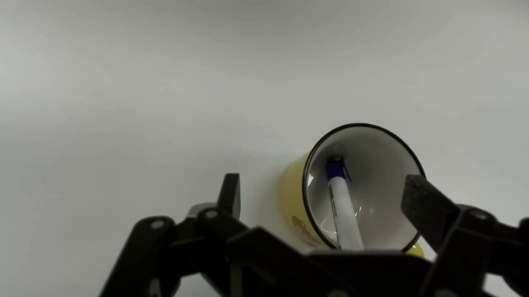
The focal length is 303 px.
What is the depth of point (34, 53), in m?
0.260
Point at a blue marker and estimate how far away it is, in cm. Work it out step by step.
Location: (345, 210)
Edges: (331, 207), (351, 202)
Apparent size = √((351 − 331)² + (207 − 202)²) = 21 px
True size ≈ 1.4 cm
Depth = focal length × true size ÷ apparent size = 303 × 1.4 ÷ 21 = 20.2 cm
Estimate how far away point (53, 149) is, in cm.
24.7
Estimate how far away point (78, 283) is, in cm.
23.0
